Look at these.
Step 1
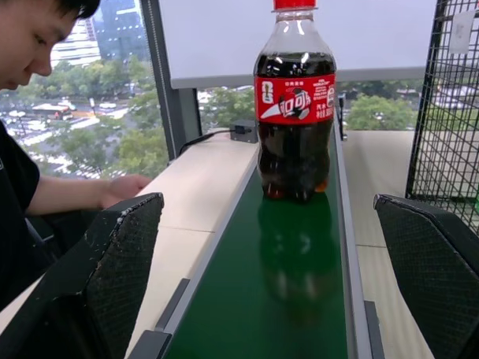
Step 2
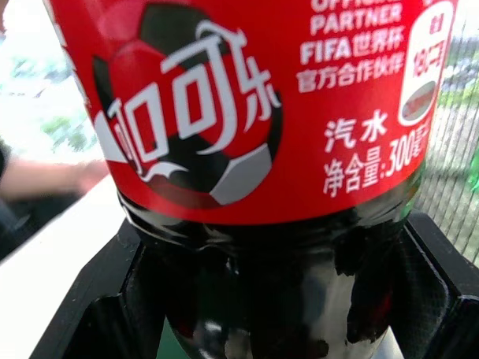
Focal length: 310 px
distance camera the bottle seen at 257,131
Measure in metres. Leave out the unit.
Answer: 0.049
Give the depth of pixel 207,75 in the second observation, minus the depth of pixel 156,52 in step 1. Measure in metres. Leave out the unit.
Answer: -0.788
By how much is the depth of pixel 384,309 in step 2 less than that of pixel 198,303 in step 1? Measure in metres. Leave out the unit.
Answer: 0.088
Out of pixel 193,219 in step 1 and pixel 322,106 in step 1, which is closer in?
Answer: pixel 322,106 in step 1
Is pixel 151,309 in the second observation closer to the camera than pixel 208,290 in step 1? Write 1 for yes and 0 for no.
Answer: 1
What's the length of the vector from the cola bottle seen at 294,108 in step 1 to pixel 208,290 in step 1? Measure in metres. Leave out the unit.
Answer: 0.138
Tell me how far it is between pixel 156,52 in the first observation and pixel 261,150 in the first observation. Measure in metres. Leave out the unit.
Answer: 0.695
